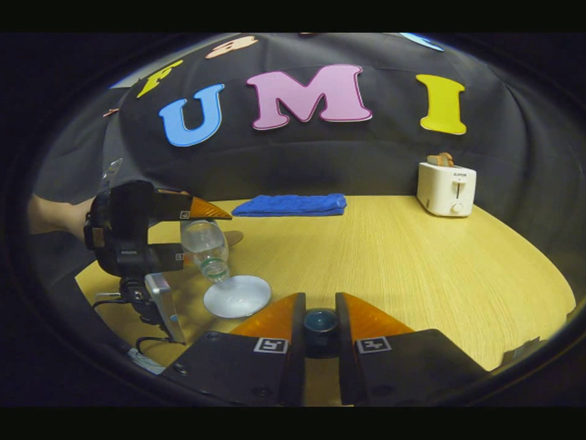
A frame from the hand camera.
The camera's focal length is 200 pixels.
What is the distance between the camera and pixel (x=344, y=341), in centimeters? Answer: approximately 7.2 centimeters
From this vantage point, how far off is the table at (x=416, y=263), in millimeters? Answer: approximately 291 millimeters
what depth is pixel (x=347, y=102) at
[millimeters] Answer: approximately 506 millimeters
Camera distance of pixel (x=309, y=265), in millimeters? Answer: approximately 348 millimeters
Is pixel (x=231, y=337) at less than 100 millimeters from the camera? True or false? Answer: true
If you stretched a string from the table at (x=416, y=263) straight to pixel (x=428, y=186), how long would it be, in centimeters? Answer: approximately 32.6 centimeters
